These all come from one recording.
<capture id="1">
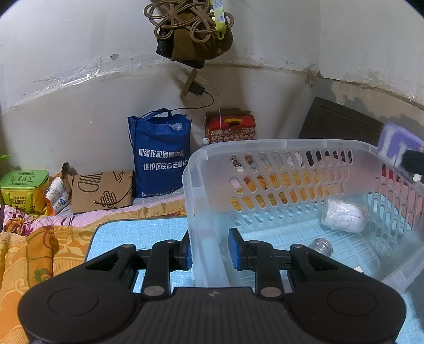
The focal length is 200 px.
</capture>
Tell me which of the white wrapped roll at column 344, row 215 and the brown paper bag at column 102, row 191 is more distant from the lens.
the brown paper bag
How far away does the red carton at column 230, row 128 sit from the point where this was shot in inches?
about 37.6 in
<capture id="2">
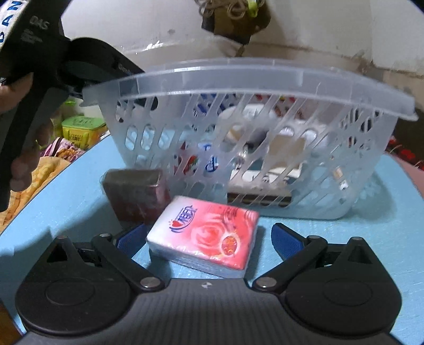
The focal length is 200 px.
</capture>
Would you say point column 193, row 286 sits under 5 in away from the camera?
yep
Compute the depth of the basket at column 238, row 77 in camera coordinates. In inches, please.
about 3.9 in
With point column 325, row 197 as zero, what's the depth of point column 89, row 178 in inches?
about 4.0 in
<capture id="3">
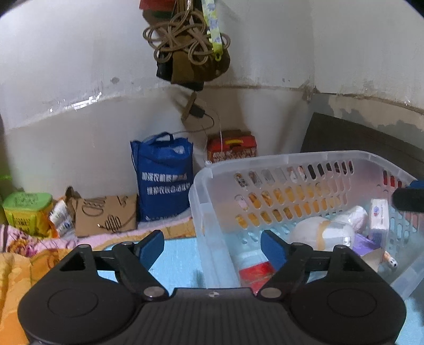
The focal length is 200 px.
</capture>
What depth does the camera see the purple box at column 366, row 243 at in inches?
about 6.7 in
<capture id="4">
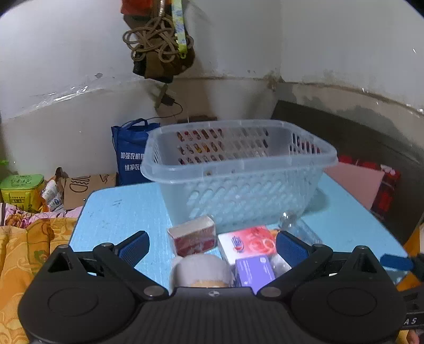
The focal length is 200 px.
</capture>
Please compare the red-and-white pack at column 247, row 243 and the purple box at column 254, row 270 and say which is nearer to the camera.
the purple box
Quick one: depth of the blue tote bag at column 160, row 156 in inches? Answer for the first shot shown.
about 30.6 in
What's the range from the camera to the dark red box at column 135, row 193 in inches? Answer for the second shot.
about 5.9 in
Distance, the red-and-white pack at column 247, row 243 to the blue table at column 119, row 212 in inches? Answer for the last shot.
about 9.5 in
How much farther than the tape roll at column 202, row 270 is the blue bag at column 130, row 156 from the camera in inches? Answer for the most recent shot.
about 27.6 in
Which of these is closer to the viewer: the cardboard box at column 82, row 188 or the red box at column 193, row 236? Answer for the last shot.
the red box
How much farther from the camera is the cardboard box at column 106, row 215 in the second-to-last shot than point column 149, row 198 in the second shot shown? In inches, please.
25.7 in
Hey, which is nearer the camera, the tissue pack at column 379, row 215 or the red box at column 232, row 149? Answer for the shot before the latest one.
the tissue pack
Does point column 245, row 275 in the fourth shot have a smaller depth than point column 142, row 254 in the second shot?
nope
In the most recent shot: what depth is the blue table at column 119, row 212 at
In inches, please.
about 13.6 in
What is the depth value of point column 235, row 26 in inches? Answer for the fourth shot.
about 35.9 in
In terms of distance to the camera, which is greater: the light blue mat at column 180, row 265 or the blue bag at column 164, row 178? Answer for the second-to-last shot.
the blue bag
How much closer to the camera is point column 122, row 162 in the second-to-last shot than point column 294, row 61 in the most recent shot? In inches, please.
8.8 in
